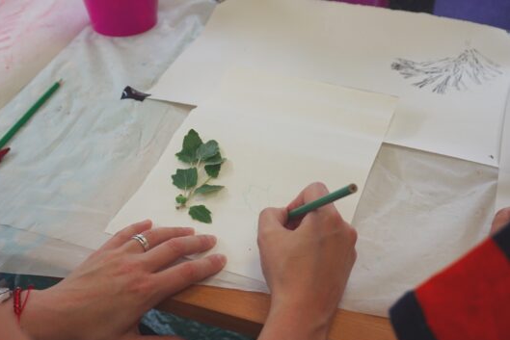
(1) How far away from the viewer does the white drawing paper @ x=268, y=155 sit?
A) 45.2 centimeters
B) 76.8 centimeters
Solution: B
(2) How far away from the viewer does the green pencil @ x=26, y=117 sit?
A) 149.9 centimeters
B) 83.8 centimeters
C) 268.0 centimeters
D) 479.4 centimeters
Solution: B
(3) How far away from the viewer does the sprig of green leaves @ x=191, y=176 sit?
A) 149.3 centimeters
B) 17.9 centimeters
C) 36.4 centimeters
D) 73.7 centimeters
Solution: D
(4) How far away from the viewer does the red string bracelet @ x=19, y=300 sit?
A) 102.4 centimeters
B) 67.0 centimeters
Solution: B
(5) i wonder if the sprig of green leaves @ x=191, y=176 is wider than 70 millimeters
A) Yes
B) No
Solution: B
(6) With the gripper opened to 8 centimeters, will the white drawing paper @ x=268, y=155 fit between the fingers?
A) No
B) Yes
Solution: A
